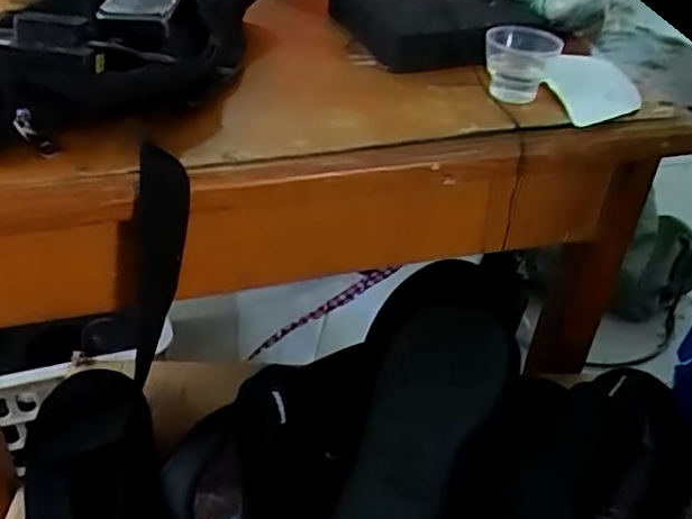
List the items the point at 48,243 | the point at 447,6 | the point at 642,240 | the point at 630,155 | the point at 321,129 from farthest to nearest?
the point at 642,240 → the point at 447,6 → the point at 630,155 → the point at 321,129 → the point at 48,243

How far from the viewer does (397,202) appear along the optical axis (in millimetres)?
486

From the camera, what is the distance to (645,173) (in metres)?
0.554

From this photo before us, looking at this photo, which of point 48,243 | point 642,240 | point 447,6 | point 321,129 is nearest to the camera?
point 48,243

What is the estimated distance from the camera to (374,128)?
477 millimetres

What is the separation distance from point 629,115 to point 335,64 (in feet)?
0.770

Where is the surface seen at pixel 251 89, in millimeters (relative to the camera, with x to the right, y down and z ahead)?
(-68, -122, 495)

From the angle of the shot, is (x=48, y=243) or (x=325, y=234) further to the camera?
(x=325, y=234)

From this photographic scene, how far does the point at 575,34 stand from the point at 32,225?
0.512 meters

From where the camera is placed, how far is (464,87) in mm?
541

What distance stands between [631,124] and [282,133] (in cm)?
27.1

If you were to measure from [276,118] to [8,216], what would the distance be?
176mm

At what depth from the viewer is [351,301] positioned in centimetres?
99.5

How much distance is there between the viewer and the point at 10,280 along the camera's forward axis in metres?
0.436

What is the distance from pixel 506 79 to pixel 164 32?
256mm

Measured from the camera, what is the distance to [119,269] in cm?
45.4

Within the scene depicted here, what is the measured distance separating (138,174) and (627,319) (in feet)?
3.340

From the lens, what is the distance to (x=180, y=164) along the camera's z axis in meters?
0.427

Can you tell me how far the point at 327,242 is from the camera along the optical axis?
19.39 inches

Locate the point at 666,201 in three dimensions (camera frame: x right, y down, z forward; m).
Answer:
(0.785, -0.142, 1.674)

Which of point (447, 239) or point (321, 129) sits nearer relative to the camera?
point (321, 129)

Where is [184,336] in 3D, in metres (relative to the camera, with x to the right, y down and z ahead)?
(-0.262, 0.125, 1.124)
